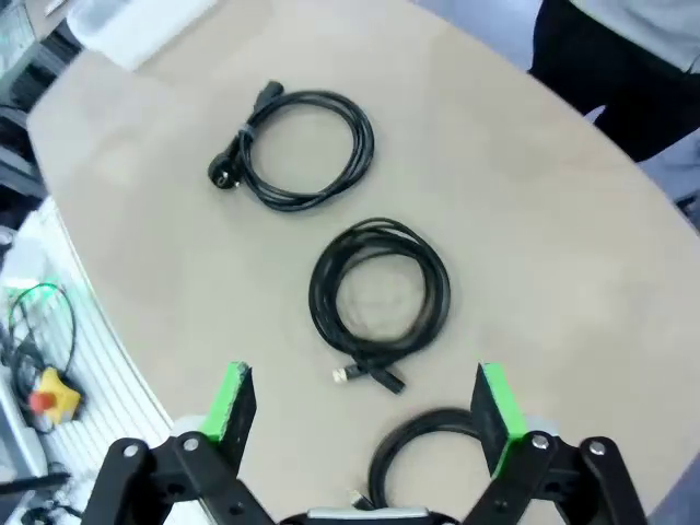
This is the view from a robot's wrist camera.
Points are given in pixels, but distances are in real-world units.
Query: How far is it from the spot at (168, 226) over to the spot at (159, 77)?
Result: Approx. 26.9 cm.
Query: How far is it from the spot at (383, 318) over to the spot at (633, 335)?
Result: Approx. 27.0 cm.
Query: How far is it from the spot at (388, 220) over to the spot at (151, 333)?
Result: Approx. 30.8 cm.
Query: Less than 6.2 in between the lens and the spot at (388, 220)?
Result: No.
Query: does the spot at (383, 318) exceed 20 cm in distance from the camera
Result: Yes.
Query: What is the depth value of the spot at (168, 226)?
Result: Approx. 45.9 cm.
